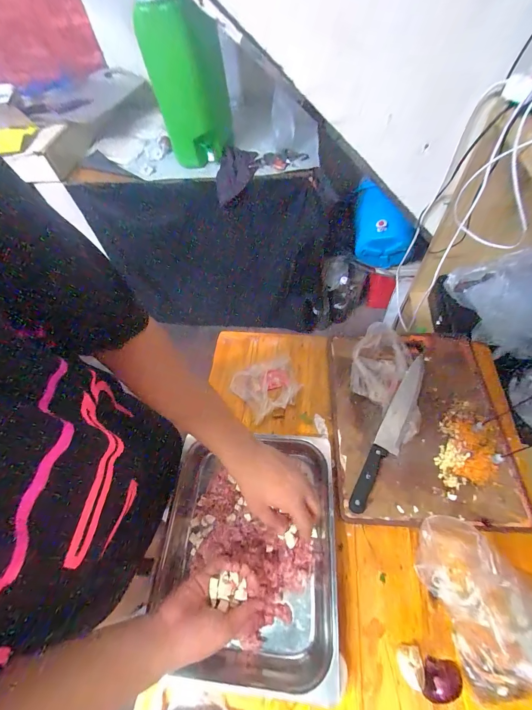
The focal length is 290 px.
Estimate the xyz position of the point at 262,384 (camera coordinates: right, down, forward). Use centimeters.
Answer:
(-0.8, 6.4, 63.5)

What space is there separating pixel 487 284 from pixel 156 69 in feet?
4.001

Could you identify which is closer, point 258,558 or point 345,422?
point 258,558

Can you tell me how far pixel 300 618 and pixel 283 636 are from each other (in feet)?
0.105

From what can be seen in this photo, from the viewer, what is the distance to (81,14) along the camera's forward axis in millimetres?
1251

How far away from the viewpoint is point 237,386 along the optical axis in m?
0.632

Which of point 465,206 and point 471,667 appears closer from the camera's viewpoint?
point 471,667

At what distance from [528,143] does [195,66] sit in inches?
35.61

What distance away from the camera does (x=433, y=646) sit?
400 millimetres

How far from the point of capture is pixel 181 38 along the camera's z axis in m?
0.830

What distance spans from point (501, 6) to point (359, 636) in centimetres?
87.7

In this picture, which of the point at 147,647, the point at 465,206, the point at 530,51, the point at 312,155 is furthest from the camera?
the point at 312,155

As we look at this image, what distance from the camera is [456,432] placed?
1.724 ft

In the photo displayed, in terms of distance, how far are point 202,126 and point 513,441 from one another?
4.153ft

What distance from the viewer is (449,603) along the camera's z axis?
1.376ft

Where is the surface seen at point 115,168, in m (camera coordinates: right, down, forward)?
(-0.599, -0.743, 1.170)

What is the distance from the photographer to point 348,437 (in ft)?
1.812

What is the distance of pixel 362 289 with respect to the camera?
1.432 meters

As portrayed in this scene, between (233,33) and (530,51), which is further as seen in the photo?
(233,33)

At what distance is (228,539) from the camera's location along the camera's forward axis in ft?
1.533

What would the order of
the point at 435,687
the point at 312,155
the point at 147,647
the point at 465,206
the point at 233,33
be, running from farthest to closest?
the point at 312,155 → the point at 465,206 → the point at 233,33 → the point at 435,687 → the point at 147,647

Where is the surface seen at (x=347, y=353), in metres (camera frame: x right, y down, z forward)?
(0.176, -0.002, 0.632)

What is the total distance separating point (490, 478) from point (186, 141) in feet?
4.532
